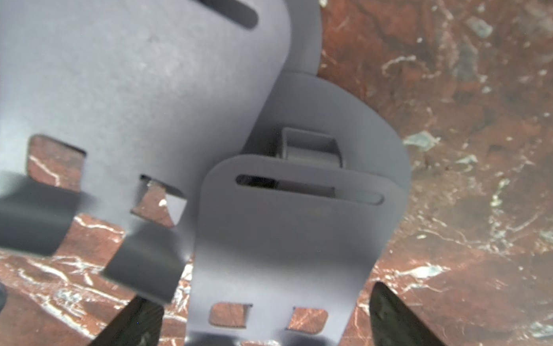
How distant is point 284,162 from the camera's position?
0.069 metres

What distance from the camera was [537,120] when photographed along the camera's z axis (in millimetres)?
88

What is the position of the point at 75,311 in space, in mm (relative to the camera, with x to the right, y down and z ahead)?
(-100, 63, 134)

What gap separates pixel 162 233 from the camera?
84 millimetres

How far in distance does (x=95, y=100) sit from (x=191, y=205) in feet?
0.117

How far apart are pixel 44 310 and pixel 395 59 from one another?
185 millimetres

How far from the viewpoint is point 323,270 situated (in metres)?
0.092

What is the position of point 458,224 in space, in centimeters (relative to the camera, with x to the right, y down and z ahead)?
(7.1, 1.8, 11.1)

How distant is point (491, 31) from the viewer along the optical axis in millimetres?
73

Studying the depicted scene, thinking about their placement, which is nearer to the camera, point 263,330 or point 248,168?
point 248,168

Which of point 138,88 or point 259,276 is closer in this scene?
point 138,88

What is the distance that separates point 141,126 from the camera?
0.064m

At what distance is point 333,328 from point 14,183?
11.4cm

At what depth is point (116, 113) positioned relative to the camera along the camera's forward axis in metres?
0.062

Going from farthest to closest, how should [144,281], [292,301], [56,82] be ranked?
[292,301]
[144,281]
[56,82]

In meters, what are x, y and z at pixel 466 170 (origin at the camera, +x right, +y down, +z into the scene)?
(0.066, -0.001, 0.098)

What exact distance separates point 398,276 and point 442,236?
2.6 centimetres

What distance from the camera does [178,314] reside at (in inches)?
5.45

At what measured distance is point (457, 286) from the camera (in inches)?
5.22

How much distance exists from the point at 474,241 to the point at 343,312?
6.2cm

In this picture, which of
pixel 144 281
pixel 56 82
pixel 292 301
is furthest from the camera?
pixel 292 301

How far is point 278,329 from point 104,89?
0.314 ft

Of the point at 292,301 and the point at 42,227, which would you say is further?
the point at 292,301
